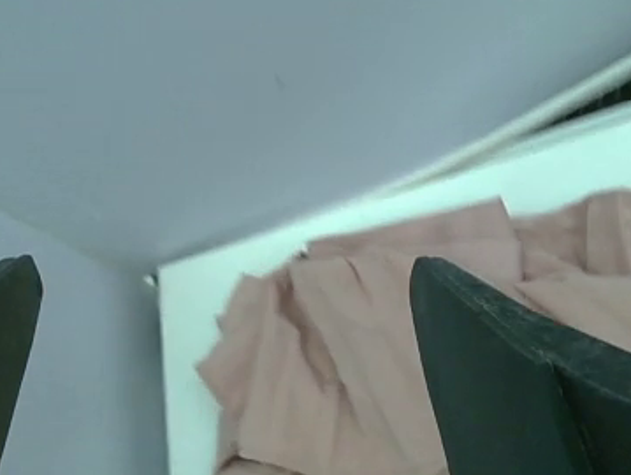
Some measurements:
How far does pixel (176, 410) lie from the point of view of this shot? (Unit: millimeters) -> 516
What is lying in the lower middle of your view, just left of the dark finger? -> It is a crumpled piece of pinkish-brown cloth.
Of the point at pixel (364, 370) and pixel (122, 178), which lies nearer to the camera? -> point at pixel (364, 370)
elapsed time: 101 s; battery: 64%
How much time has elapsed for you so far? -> 101 seconds
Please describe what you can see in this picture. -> A wrinkled pinkish-brown cloth lies on a white surface beside plain grey-white walls or panels, with dark gripper fingers at the left and right edges.
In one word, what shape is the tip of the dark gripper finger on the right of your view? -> Rounded
